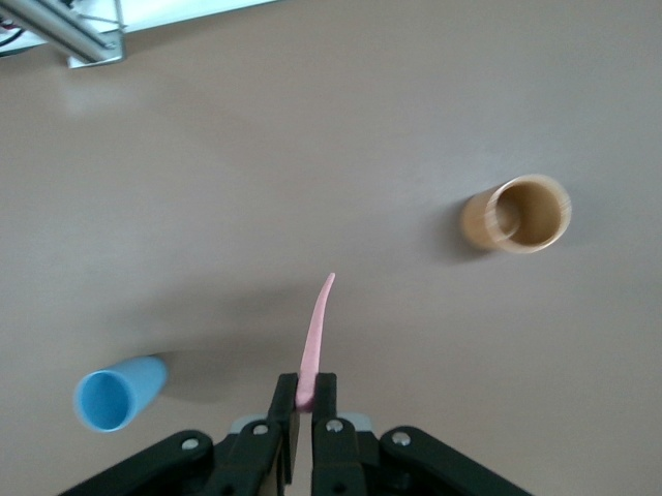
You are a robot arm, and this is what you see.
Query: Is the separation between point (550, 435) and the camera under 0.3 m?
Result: no
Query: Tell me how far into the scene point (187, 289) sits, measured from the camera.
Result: 0.593 m
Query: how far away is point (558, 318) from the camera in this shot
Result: 0.544 m
